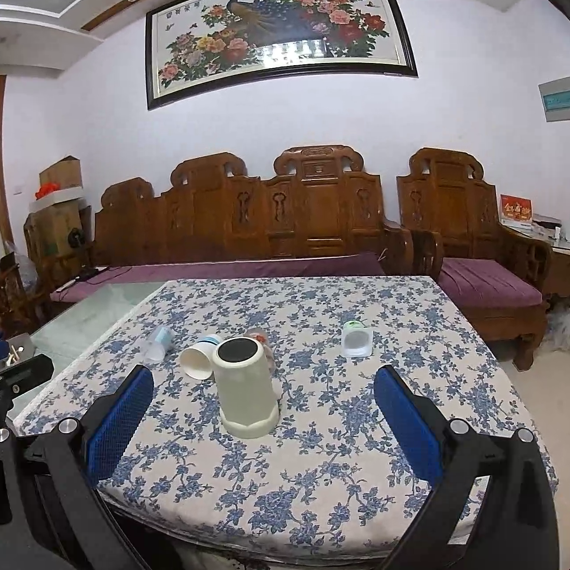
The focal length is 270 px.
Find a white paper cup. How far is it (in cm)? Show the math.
Position in the image: (194, 361)
Edge pixels: (191, 378), (204, 335)
Size in pixels = √((204 - 191)² + (378 - 335)²) = 45 px
Real size ≈ 8.9 cm
Depth = focal length · real size / size in pixels = 270 · 8.9 / 45 = 53.4 cm
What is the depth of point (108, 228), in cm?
188.7
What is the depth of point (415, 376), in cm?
42.8
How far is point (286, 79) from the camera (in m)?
1.289
